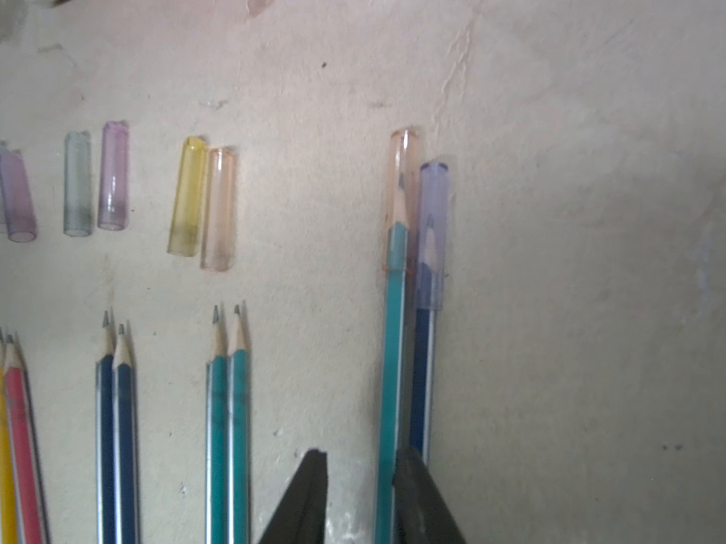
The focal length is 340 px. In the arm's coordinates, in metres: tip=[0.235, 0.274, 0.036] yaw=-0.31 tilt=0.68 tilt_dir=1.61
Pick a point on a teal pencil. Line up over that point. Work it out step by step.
Teal pencil: pixel (393, 348)
Going straight down, the gripper lands at: (380, 452)
Error right in the image ≈ 0.005 m
Error up in the image ≈ 0.032 m
Image right, in the arm's axes = (cos(yaw), sin(yaw)) = (cos(-0.31), sin(-0.31)) = (0.952, -0.305)
Image up, in the arm's axes = (-sin(yaw), cos(yaw)) = (0.305, 0.952)
Move = error right * image right + error up * image up = 0.005 * (0.952, -0.305) + 0.032 * (0.305, 0.952) = (0.015, 0.029) m
Target = tip + move = (0.235, 0.274) + (0.015, 0.029) = (0.250, 0.303) m
Length of the move = sqrt(0.015^2 + 0.029^2) = 0.033 m
Lined up to begin with (within 0.02 m)? 0.033 >= 0.02, so no
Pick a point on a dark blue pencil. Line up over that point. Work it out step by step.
Dark blue pencil: pixel (423, 378)
Going straight down, the gripper lands at: (380, 452)
Error right in the image ≈ 0.016 m
Error up in the image ≈ 0.023 m
Image right, in the arm's axes = (cos(yaw), sin(yaw)) = (cos(-0.31), sin(-0.31)) = (0.952, -0.305)
Image up, in the arm's axes = (-sin(yaw), cos(yaw)) = (0.305, 0.952)
Move = error right * image right + error up * image up = 0.016 * (0.952, -0.305) + 0.023 * (0.305, 0.952) = (0.022, 0.017) m
Target = tip + move = (0.235, 0.274) + (0.022, 0.017) = (0.257, 0.291) m
Length of the move = sqrt(0.022^2 + 0.017^2) = 0.028 m
Lined up to begin with (within 0.02 m)? 0.028 >= 0.02, so no
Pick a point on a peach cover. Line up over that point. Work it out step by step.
Peach cover: pixel (403, 189)
Going straight down, the gripper lands at: (380, 452)
Error right in the image ≈ 0.009 m
Error up in the image ≈ 0.087 m
Image right, in the arm's axes = (cos(yaw), sin(yaw)) = (cos(-0.31), sin(-0.31)) = (0.952, -0.305)
Image up, in the arm's axes = (-sin(yaw), cos(yaw)) = (0.305, 0.952)
Move = error right * image right + error up * image up = 0.009 * (0.952, -0.305) + 0.087 * (0.305, 0.952) = (0.035, 0.080) m
Target = tip + move = (0.235, 0.274) + (0.035, 0.080) = (0.270, 0.354) m
Length of the move = sqrt(0.035^2 + 0.080^2) = 0.087 m
Lined up to begin with (within 0.02 m)? 0.087 >= 0.02, so no
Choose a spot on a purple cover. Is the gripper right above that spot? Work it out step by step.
Purple cover: pixel (433, 232)
Going straight down, the gripper lands at: (380, 452)
Error right in the image ≈ 0.019 m
Error up in the image ≈ 0.070 m
Image right, in the arm's axes = (cos(yaw), sin(yaw)) = (cos(-0.31), sin(-0.31)) = (0.952, -0.305)
Image up, in the arm's axes = (-sin(yaw), cos(yaw)) = (0.305, 0.952)
Move = error right * image right + error up * image up = 0.019 * (0.952, -0.305) + 0.070 * (0.305, 0.952) = (0.039, 0.061) m
Target = tip + move = (0.235, 0.274) + (0.039, 0.061) = (0.274, 0.335) m
Length of the move = sqrt(0.039^2 + 0.061^2) = 0.072 m
Lined up (within 0.02 m)? 0.072 >= 0.02, so no
